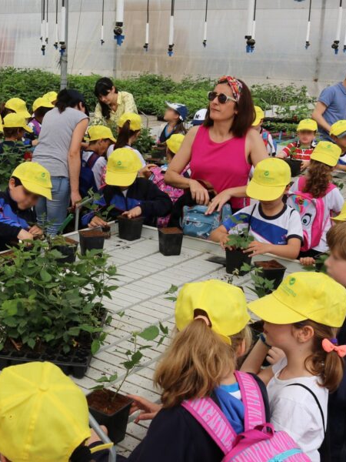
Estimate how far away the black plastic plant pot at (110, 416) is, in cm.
242.0
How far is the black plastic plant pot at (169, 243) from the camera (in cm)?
439.1
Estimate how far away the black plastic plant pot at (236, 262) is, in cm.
404.7
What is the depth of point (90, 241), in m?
4.29
